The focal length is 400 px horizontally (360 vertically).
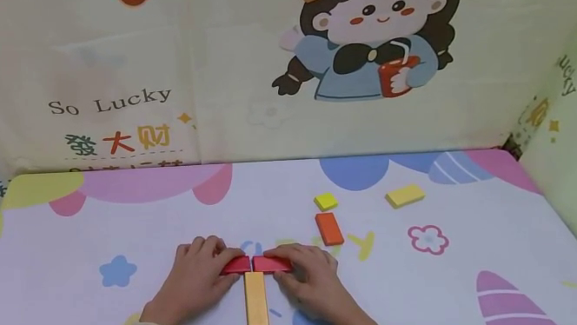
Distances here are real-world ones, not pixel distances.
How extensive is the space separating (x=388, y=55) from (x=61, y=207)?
2.116 feet

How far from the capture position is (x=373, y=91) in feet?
2.405

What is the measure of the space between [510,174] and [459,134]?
114 mm

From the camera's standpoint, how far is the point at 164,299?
1.803 ft

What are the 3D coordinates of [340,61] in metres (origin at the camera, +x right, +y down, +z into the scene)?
(0.081, -0.182, 0.670)

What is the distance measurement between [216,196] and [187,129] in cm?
15.0

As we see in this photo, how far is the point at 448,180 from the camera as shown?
0.828 metres

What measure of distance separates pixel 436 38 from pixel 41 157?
74.1 centimetres

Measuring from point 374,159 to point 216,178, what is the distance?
315 mm

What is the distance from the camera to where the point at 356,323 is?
22.35 inches

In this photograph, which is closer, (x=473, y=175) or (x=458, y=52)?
(x=458, y=52)

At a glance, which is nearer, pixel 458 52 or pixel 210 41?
pixel 210 41

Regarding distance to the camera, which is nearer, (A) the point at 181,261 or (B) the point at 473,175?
(A) the point at 181,261

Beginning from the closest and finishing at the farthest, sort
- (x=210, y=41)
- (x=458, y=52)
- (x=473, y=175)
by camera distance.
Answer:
(x=210, y=41)
(x=458, y=52)
(x=473, y=175)

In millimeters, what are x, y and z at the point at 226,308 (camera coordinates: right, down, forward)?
(-94, 242, 617)

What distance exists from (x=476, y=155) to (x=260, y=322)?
0.554 meters

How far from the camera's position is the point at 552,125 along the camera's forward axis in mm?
777

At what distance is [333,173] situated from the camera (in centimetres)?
81.2

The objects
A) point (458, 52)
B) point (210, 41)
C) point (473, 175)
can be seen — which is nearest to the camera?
point (210, 41)

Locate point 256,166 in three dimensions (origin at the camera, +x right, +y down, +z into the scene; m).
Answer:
(-0.065, 0.010, 0.816)

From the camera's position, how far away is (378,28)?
637 mm

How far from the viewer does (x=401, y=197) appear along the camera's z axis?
0.782 m

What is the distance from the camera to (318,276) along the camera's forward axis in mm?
605
